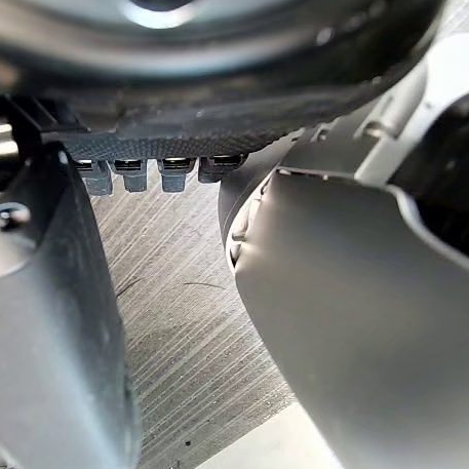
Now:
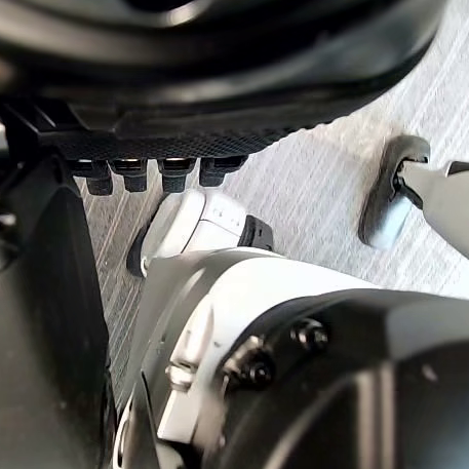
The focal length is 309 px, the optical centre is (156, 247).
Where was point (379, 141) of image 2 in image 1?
hidden
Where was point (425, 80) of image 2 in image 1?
hidden
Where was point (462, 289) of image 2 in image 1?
hidden
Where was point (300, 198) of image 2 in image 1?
hidden
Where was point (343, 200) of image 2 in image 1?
hidden
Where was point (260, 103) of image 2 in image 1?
on the gripper
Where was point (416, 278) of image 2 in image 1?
hidden
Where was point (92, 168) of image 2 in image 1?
on the gripper
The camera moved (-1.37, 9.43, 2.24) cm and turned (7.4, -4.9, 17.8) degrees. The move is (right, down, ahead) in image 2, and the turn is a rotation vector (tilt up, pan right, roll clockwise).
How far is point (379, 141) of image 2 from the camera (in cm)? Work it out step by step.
Match in image 1: hidden, so can't triangulate
Depth by eye ≈ 52.9 cm
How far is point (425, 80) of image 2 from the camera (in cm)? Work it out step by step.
Match in image 1: hidden, so can't triangulate
Depth by eye ≈ 50.6 cm
